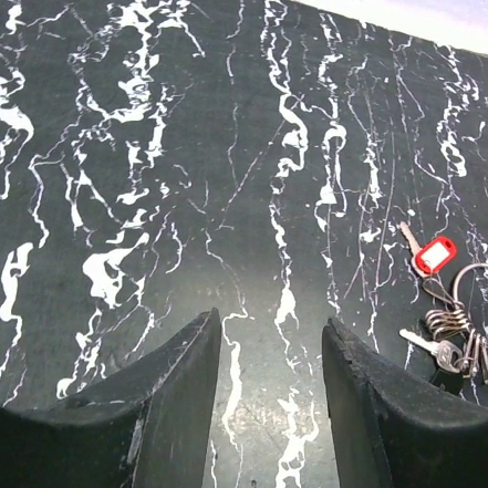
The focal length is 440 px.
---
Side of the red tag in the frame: right.
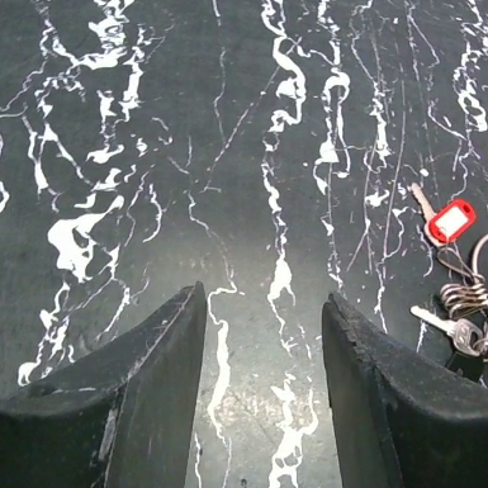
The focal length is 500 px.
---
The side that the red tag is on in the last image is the right.
